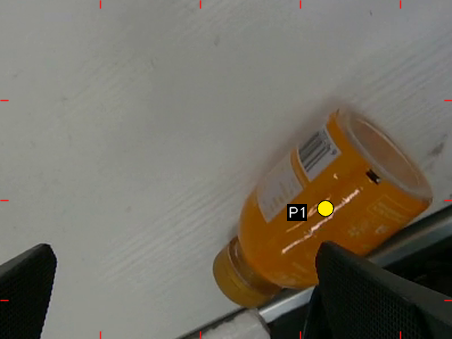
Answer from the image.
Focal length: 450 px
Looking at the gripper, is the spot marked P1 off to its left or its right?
I'm going with right.
